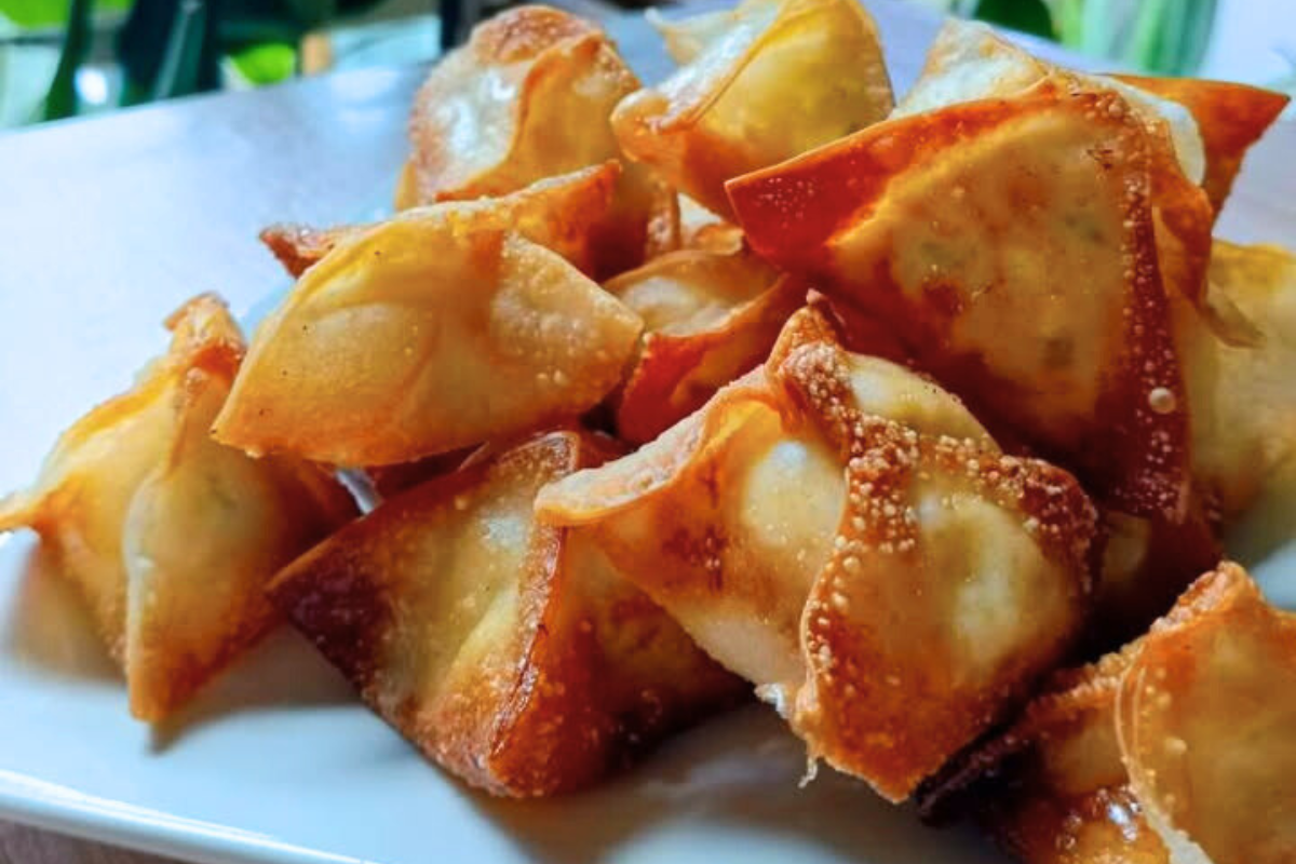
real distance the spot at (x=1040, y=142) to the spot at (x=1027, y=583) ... 5 centimetres
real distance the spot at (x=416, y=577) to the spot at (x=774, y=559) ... 5 centimetres
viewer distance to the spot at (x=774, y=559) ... 25 centimetres
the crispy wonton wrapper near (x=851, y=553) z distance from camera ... 24 centimetres
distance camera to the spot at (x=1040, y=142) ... 27 centimetres
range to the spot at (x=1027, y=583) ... 25 centimetres
